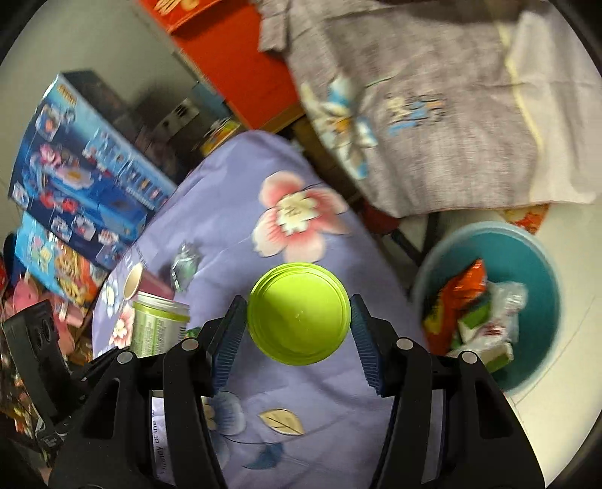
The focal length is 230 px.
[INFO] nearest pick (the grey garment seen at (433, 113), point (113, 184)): the grey garment seen at (433, 113)
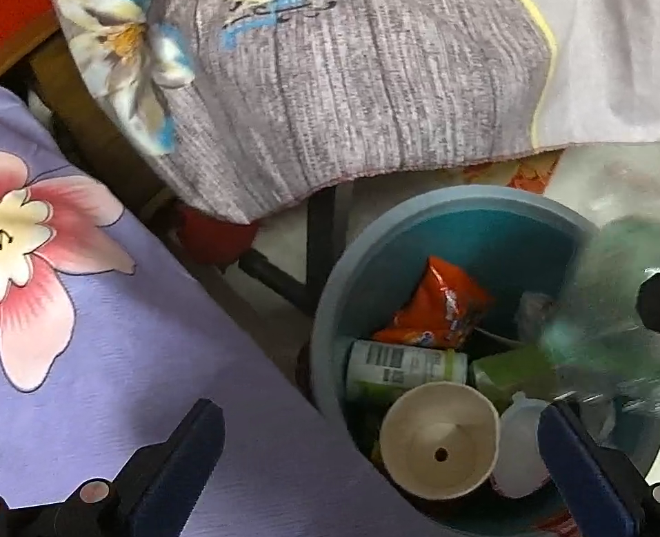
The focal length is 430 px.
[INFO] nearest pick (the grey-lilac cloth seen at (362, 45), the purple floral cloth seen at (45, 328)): the purple floral cloth
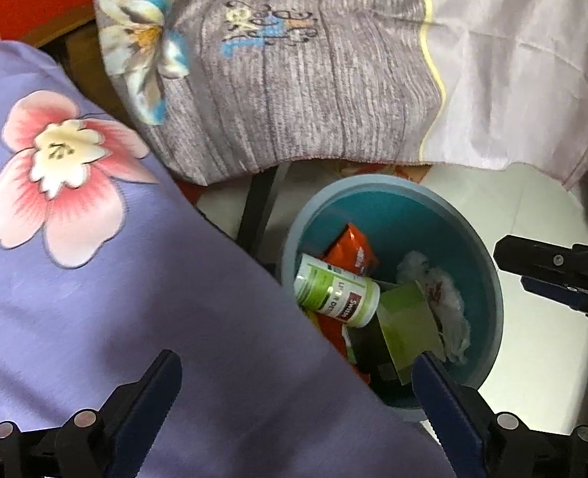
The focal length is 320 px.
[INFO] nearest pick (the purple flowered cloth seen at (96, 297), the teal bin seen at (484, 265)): the purple flowered cloth
